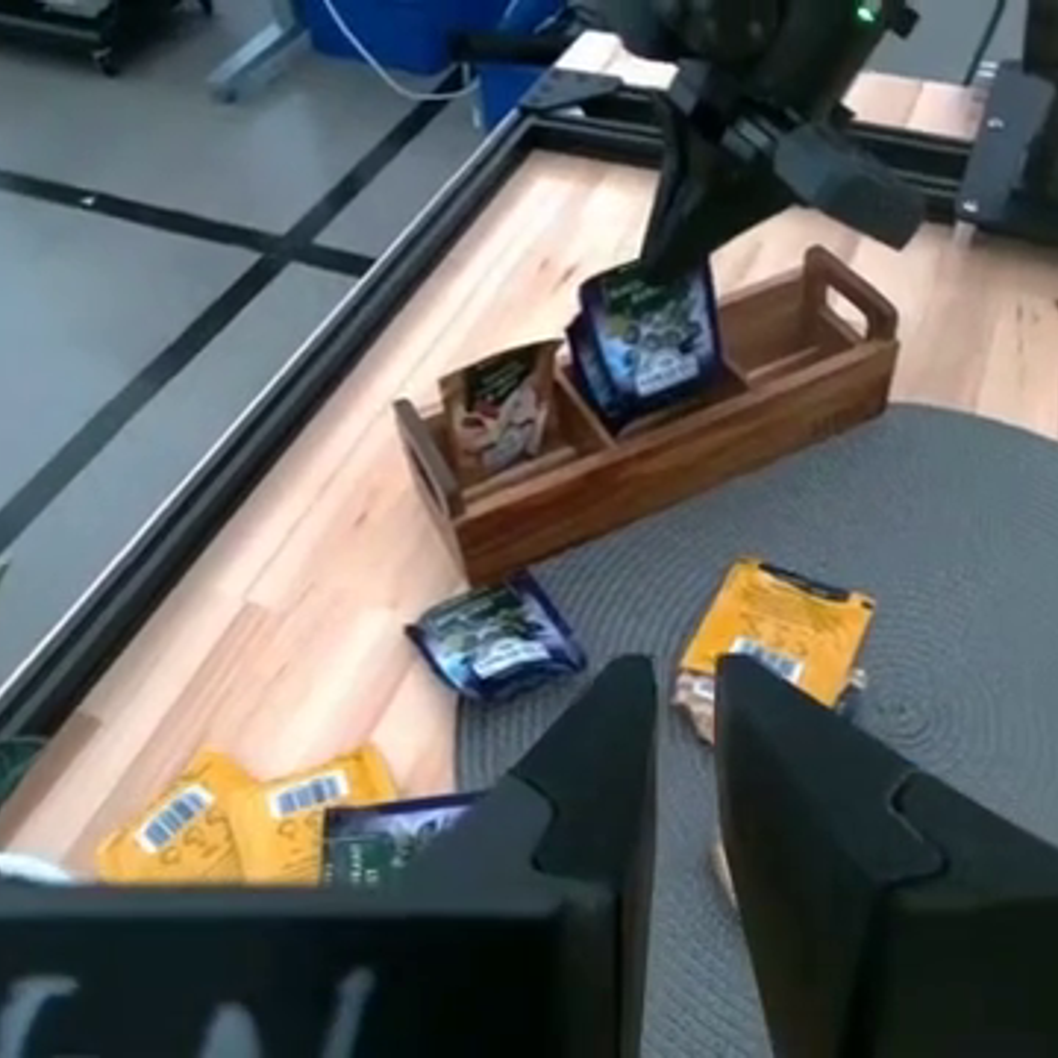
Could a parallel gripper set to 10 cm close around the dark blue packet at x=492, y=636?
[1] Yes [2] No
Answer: 1
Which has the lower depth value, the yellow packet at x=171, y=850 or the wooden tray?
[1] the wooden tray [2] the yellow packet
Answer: 2
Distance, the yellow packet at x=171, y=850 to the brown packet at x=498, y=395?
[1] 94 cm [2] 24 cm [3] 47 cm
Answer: 2
